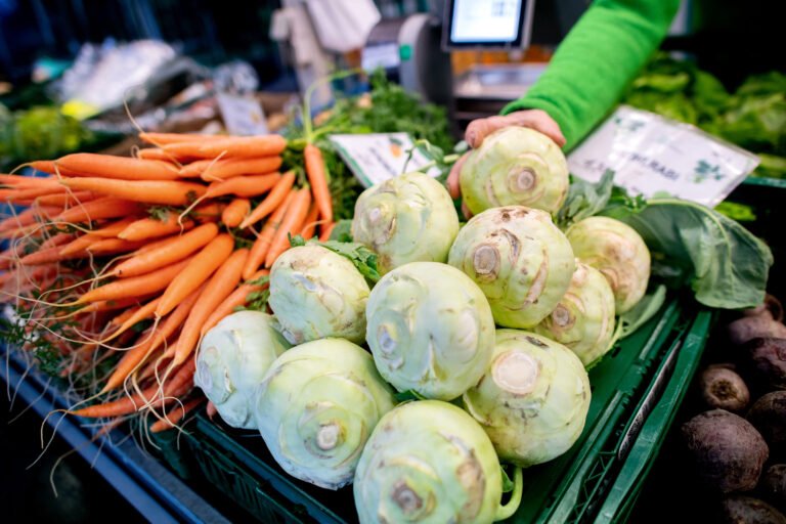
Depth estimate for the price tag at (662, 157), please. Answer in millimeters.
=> 662
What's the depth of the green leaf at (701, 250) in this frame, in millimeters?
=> 548
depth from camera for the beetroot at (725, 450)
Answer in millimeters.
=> 462
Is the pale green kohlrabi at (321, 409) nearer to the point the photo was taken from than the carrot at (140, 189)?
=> Yep
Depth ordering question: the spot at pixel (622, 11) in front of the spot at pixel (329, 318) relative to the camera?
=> Nope
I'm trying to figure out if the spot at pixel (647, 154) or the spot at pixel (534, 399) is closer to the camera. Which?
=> spot at pixel (534, 399)
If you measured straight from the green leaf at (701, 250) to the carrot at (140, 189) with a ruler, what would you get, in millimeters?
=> 557
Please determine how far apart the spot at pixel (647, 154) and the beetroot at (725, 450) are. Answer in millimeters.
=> 353
